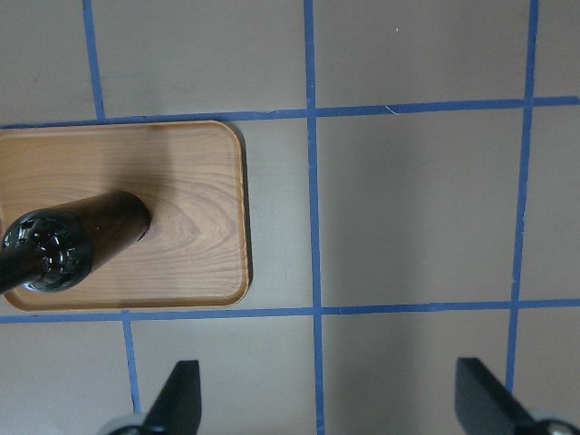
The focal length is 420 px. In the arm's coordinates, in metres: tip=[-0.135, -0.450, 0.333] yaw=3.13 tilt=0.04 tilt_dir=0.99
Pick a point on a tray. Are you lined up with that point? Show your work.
Tray: at (182, 167)
Where the gripper would land: (311, 223)
Offset right in the picture ≈ -0.151 m
Offset up in the picture ≈ 0.070 m
Picture right, in the arm's axes = (cos(yaw), sin(yaw)) = (cos(3.13), sin(3.13)) = (-1.000, 0.012)
Picture up, in the arm's axes = (-sin(yaw), cos(yaw)) = (-0.012, -1.000)
Move = offset right * picture right + offset up * picture up = -0.151 * (-1.000, 0.012) + 0.070 * (-0.012, -1.000) = (0.150, -0.072) m
New position = tip + move = (-0.135, -0.450) + (0.150, -0.072) = (0.015, -0.522) m
Distance to move = sqrt(0.150^2 + (-0.072)^2) = 0.166 m
Lined up (within 0.02 m)? 0.166 >= 0.02, so no
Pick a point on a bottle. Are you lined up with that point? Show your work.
Bottle: at (55, 245)
Where the gripper would land: (311, 223)
Offset right in the picture ≈ -0.209 m
Offset up in the picture ≈ 0.014 m, ignoring height (the point only appears below the landing spot because of the viewpoint)
Picture right, in the arm's axes = (cos(yaw), sin(yaw)) = (cos(3.13), sin(3.13)) = (-1.000, 0.012)
Picture up, in the arm's axes = (-sin(yaw), cos(yaw)) = (-0.012, -1.000)
Move = offset right * picture right + offset up * picture up = -0.209 * (-1.000, 0.012) + 0.014 * (-0.012, -1.000) = (0.209, -0.017) m
New position = tip + move = (-0.135, -0.450) + (0.209, -0.017) = (0.074, -0.467) m
Distance to move = sqrt(0.209^2 + (-0.017)^2) = 0.210 m
Lined up (within 0.02 m)? 0.210 >= 0.02, so no
